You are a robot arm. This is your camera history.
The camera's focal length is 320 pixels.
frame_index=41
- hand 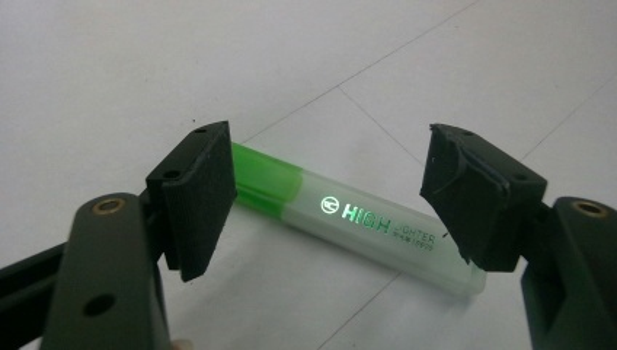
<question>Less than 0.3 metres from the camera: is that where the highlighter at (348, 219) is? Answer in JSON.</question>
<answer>{"result": true}</answer>
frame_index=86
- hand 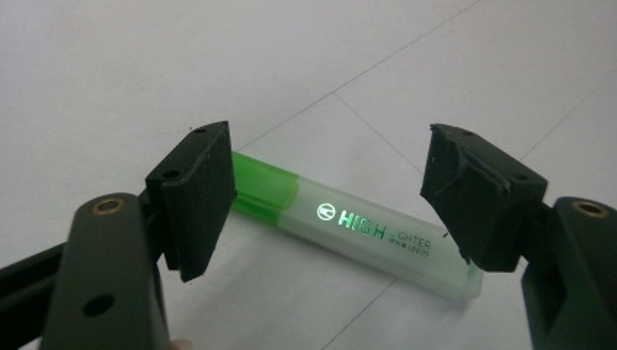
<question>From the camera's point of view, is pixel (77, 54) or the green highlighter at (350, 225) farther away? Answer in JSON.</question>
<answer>{"result": "pixel (77, 54)"}</answer>
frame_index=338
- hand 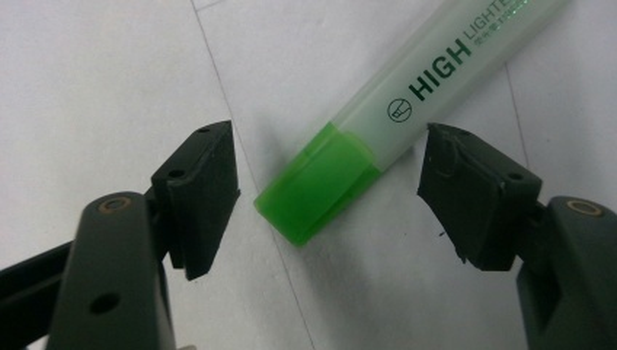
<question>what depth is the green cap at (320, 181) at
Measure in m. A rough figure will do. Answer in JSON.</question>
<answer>{"result_m": 0.10}</answer>
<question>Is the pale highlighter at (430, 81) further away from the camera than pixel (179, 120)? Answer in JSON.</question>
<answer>{"result": false}</answer>
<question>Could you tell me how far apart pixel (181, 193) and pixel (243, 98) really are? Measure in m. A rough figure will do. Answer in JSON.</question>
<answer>{"result_m": 0.05}</answer>
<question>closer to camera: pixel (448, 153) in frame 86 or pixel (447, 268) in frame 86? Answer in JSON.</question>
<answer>{"result": "pixel (448, 153) in frame 86"}</answer>
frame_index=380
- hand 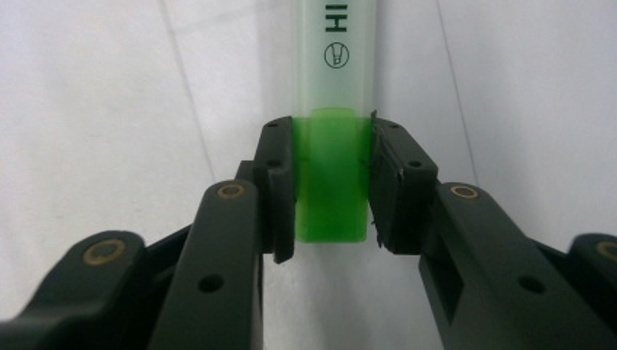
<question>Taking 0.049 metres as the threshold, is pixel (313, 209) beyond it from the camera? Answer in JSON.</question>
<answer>{"result": true}</answer>
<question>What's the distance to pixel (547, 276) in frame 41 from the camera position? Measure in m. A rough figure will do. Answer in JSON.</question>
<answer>{"result_m": 0.07}</answer>
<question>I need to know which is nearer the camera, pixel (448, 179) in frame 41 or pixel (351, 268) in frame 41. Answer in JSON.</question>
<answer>{"result": "pixel (448, 179) in frame 41"}</answer>
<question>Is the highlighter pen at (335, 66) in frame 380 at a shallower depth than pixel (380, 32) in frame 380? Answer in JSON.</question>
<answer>{"result": true}</answer>
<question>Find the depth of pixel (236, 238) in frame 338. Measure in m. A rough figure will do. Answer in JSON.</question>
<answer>{"result_m": 0.13}</answer>
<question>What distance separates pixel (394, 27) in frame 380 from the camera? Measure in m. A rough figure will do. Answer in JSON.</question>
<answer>{"result_m": 0.11}</answer>
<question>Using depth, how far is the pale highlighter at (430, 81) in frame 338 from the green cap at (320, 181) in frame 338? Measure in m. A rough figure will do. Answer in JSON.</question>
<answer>{"result_m": 0.04}</answer>
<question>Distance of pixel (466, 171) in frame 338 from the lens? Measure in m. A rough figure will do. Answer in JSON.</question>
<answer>{"result_m": 0.08}</answer>
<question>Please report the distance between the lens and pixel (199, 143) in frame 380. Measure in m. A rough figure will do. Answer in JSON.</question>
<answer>{"result_m": 0.12}</answer>
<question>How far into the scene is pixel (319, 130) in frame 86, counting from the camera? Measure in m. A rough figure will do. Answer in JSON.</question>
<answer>{"result_m": 0.17}</answer>
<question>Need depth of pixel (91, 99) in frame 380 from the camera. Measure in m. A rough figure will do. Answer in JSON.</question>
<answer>{"result_m": 0.12}</answer>
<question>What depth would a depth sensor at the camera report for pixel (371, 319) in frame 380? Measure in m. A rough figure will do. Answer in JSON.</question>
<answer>{"result_m": 0.12}</answer>
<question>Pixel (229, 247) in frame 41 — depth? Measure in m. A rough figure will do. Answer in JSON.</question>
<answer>{"result_m": 0.13}</answer>
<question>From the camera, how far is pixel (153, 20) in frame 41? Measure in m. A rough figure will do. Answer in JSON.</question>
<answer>{"result_m": 0.20}</answer>
